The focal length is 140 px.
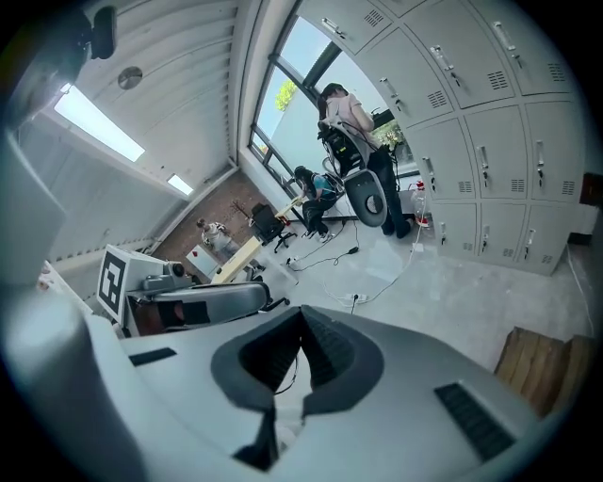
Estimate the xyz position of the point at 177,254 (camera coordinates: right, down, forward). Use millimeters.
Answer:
(-3990, 549, 3716)

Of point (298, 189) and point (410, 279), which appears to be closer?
point (410, 279)

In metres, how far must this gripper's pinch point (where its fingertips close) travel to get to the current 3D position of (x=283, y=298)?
1.752

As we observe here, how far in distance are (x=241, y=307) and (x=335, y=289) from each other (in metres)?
1.447

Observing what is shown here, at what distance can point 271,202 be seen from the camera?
15.568 ft

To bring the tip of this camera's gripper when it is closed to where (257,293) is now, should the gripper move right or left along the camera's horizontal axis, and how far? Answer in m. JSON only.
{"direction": "left", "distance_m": 0.031}

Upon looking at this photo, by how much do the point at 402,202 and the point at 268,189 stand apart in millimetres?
3698

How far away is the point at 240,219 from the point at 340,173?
412.8 cm

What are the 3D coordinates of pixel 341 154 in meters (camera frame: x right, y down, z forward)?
(0.322, -0.658, 1.004)

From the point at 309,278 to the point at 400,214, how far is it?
52.40 inches

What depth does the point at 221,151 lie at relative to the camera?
3190mm

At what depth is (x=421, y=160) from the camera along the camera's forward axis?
57.7 cm

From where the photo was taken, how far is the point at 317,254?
2.175m

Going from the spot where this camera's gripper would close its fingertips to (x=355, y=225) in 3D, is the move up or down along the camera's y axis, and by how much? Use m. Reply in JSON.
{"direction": "up", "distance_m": 0.243}

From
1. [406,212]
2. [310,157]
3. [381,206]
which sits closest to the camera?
[381,206]

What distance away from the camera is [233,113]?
1.975m

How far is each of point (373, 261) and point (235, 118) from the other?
334.5 cm

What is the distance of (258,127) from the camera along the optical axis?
259.0 cm

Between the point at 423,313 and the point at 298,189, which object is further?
the point at 298,189

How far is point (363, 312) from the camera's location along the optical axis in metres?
1.021

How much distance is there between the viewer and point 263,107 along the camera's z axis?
2030mm

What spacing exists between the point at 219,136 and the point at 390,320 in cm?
418.8

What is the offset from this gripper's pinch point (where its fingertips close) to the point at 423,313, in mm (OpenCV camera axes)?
(822, 448, 591)

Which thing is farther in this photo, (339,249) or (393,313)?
(339,249)

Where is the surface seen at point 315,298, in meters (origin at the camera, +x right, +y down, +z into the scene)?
(0.159, 0.680, 1.490)

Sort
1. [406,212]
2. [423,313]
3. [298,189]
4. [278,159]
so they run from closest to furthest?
[423,313] → [406,212] → [278,159] → [298,189]

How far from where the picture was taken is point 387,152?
909 mm
